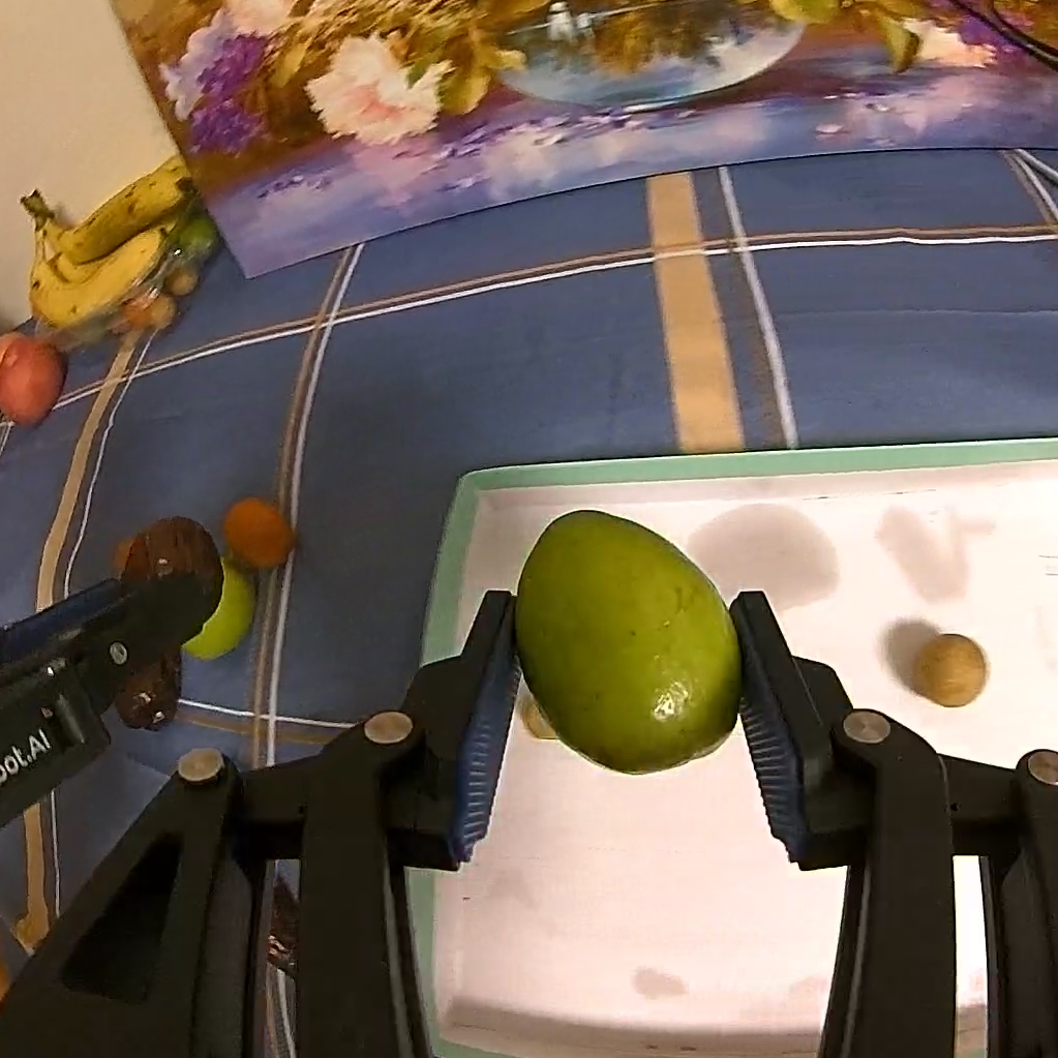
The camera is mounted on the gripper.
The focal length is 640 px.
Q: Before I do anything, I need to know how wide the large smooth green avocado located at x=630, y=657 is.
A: 3.5 centimeters or so.
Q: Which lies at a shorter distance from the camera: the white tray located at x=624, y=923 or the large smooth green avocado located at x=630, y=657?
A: The large smooth green avocado.
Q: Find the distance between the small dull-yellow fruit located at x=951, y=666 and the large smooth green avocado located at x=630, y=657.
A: I get 14.7 centimeters.
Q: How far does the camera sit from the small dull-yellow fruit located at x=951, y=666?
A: 18.1 centimeters from the camera.
